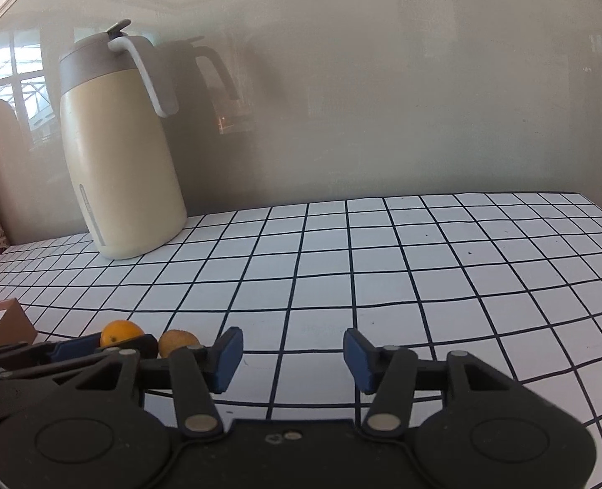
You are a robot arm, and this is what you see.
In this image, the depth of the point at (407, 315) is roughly 20.2 cm.
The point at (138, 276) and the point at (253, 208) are 19.8 cm apart.
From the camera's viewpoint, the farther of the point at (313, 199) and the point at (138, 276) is the point at (313, 199).
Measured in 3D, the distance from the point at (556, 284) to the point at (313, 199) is 32.0 cm.
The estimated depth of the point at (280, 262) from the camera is 28.4 cm.
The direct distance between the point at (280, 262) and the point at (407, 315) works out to 12.7 cm.
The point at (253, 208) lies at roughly 44.4 cm from the camera.
